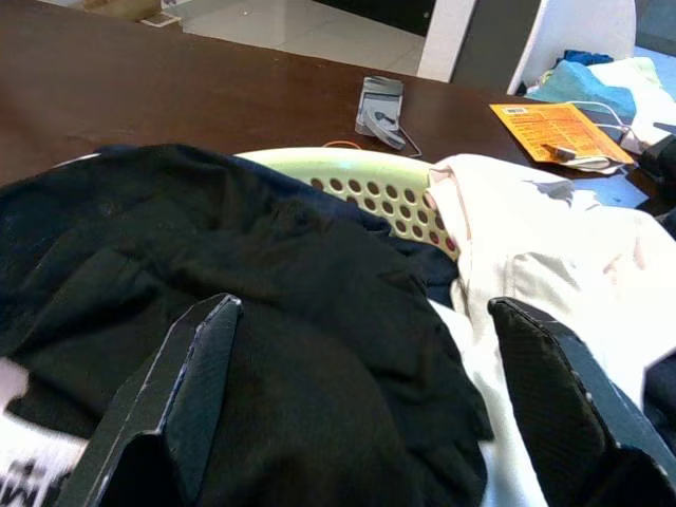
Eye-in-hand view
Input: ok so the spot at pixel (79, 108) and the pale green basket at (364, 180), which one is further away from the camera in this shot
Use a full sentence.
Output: Measured from the camera, the farther of the spot at pixel (79, 108) and the pale green basket at (364, 180) is the spot at pixel (79, 108).
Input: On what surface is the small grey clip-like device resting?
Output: The small grey clip-like device is resting on the dark brown tabletop.
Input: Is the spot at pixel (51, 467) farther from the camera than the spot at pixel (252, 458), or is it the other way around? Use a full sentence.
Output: As for the spot at pixel (51, 467) and the spot at pixel (252, 458), the farther away is the spot at pixel (51, 467).
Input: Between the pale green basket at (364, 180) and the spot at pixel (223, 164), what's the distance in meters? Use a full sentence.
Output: distance from the pale green basket at (364, 180) to the spot at pixel (223, 164) is roughly 0.111 metres
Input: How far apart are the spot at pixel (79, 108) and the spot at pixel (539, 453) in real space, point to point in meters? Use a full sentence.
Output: Taking depth into account, the spot at pixel (79, 108) and the spot at pixel (539, 453) are 0.562 metres apart.
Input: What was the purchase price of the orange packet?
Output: The photo cannot show its price.
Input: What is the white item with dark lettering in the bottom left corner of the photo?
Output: Part of a fabric item
